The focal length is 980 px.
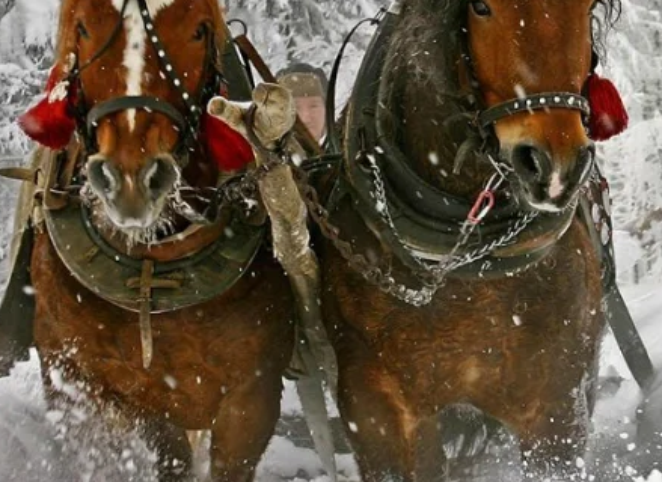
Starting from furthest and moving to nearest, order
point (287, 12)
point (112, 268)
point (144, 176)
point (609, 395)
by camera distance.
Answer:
point (287, 12) → point (609, 395) → point (112, 268) → point (144, 176)

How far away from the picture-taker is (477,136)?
282 cm

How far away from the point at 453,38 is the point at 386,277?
2.62 ft

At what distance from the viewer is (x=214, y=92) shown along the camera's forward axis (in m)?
3.16

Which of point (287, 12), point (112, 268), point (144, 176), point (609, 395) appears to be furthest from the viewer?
point (287, 12)

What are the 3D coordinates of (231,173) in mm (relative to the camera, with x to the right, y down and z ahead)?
(-330, -224, 3286)

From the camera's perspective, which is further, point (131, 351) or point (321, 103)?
point (321, 103)

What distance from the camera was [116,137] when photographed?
8.90ft

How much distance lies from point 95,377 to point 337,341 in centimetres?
82

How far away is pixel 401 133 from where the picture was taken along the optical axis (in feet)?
10.4

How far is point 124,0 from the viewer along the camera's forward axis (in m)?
2.86

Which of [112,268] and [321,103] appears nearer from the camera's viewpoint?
[112,268]

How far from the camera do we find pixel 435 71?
2877mm

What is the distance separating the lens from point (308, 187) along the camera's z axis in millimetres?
3441

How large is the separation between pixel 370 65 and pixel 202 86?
2.17ft

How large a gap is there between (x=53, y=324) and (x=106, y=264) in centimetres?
42

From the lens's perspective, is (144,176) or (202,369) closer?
(144,176)

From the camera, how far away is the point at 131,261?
3168 millimetres

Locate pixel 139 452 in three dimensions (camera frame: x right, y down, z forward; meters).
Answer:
(-0.68, 0.75, 3.54)

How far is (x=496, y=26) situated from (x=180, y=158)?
101 cm

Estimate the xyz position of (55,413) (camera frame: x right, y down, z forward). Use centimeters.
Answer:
(-96, 60, 351)

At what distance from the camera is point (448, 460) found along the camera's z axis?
390 centimetres

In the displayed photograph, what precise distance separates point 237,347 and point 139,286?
0.41 metres
